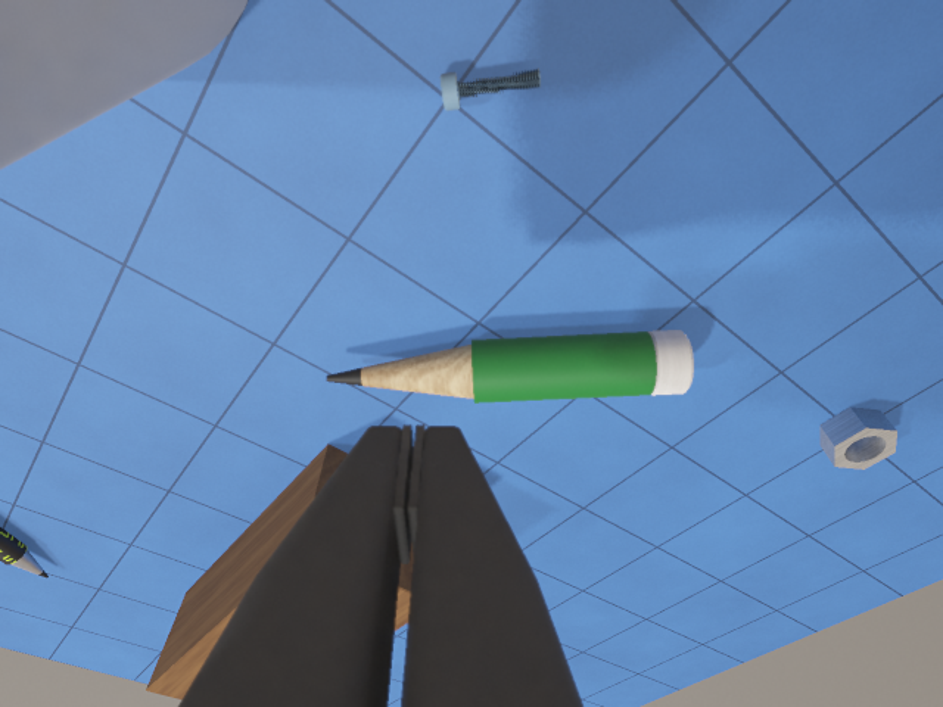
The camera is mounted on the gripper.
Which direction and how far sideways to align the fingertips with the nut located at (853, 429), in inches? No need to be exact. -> 5 inches to the right
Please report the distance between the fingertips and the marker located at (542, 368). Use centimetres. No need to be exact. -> 6 centimetres
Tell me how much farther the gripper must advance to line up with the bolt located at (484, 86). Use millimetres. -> 59 millimetres
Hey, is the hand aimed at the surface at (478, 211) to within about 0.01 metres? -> No
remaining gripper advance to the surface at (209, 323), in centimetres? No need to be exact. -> 6 centimetres
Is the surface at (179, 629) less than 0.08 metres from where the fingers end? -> No
